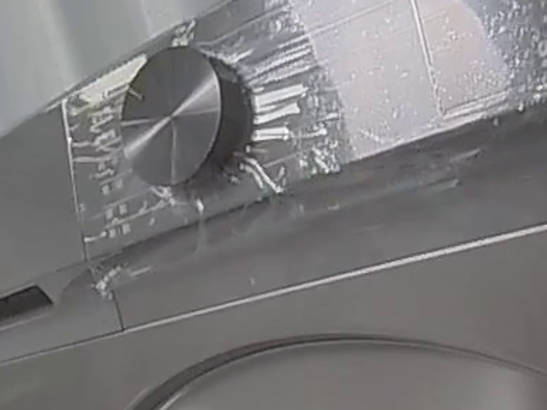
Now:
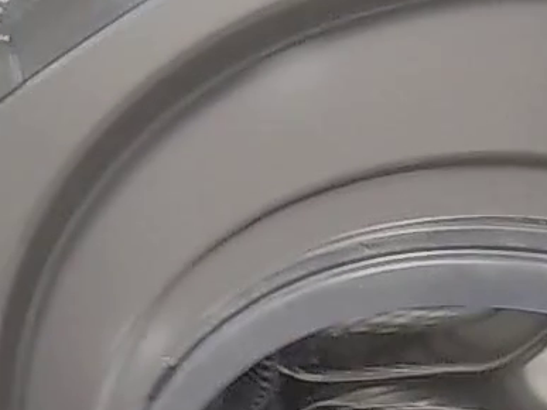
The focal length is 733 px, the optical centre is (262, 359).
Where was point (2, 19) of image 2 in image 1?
[109, 285]
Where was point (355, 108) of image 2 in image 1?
[338, 397]
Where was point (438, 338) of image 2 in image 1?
out of view
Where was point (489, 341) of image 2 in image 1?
out of view
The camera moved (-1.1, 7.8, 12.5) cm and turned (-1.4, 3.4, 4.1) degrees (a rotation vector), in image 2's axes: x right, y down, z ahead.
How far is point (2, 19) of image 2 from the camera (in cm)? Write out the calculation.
In image 1: (109, 285)
Lens distortion: too large to triangulate
Depth ~ 23.1 cm
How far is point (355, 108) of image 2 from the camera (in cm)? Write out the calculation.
In image 1: (338, 397)
Lens distortion: too large to triangulate
Depth ~ 19.9 cm
